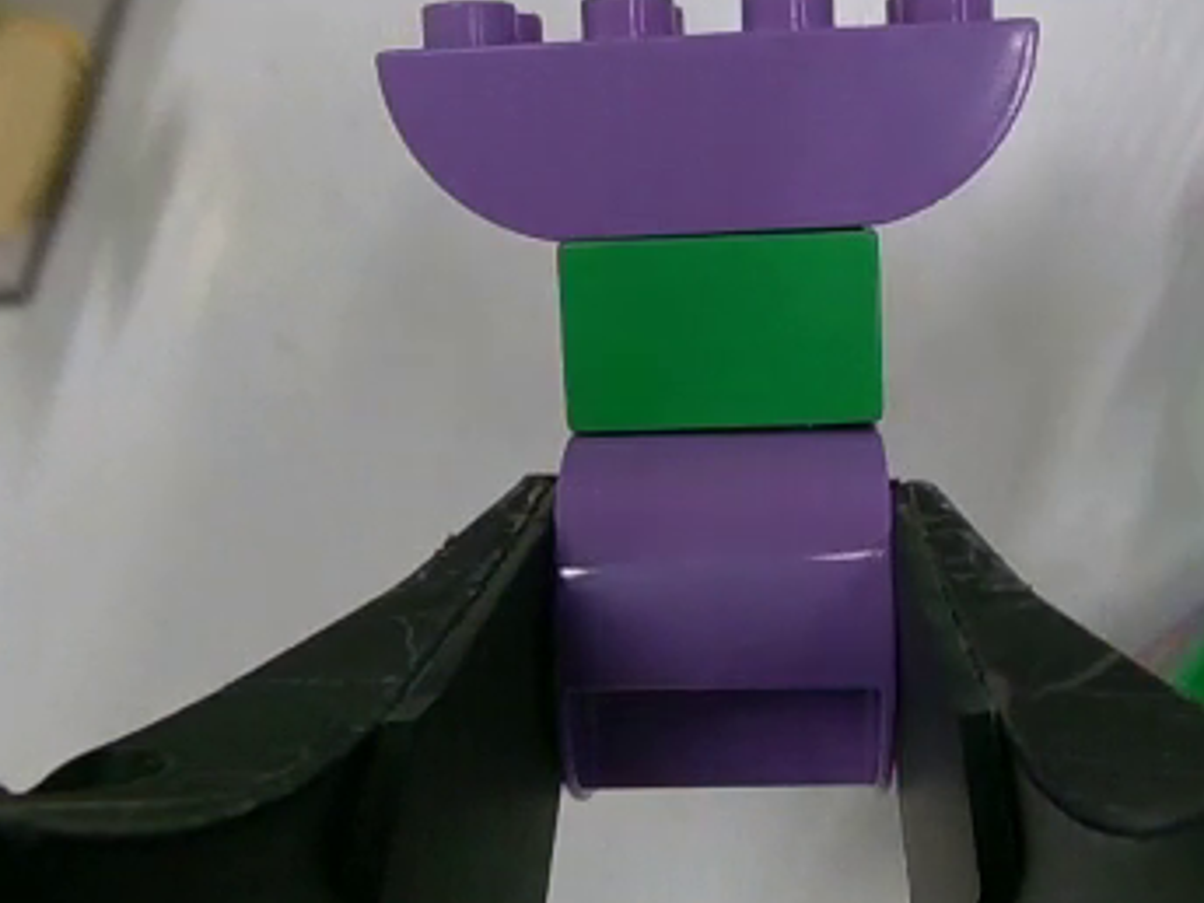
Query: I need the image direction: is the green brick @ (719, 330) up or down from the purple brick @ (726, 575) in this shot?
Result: up
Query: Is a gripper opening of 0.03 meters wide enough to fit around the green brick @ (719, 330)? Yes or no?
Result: yes
